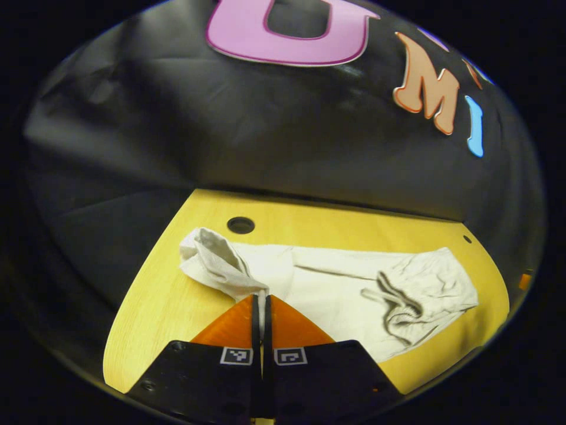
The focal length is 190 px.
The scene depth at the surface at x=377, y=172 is 0.410 m.
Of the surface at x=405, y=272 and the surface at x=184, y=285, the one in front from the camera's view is the surface at x=184, y=285.
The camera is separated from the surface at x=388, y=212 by 0.528 m.
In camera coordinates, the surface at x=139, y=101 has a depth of 0.224 m.
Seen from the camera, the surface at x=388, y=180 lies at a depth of 0.427 m.
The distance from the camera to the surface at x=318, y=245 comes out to 0.359 m.
